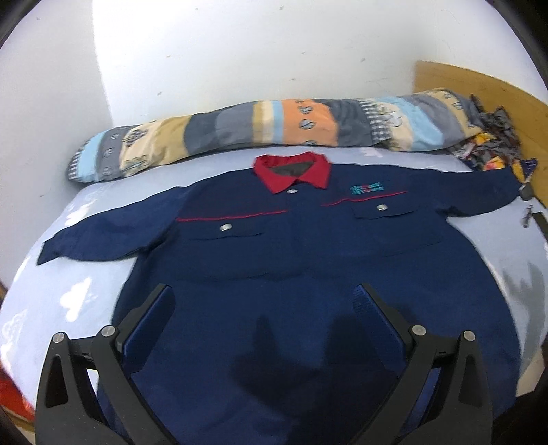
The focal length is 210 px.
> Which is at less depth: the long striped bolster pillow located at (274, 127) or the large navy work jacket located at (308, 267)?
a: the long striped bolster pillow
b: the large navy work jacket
b
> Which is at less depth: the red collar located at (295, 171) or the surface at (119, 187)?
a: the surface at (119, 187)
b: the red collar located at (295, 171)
b
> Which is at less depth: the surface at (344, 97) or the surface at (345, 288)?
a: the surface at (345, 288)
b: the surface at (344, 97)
a
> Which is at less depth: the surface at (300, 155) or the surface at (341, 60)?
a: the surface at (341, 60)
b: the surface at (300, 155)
b
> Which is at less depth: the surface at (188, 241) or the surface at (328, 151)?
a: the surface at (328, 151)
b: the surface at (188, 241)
b
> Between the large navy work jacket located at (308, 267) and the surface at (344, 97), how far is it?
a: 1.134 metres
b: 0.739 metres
a
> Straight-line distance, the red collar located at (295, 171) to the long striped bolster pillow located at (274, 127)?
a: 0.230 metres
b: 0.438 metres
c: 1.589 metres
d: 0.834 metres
a
